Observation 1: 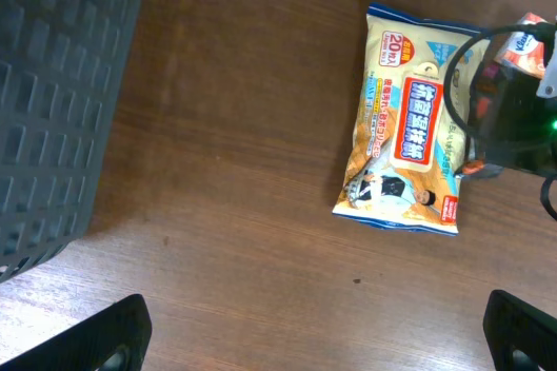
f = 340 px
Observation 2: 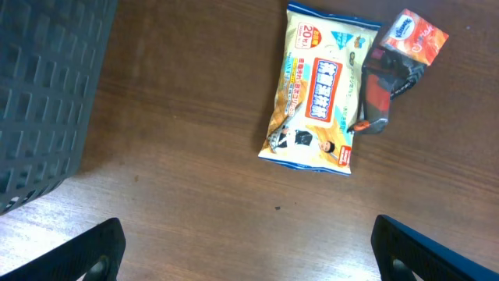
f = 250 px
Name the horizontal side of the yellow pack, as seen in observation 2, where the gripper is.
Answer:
Left.
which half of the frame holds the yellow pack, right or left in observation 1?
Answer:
Right.
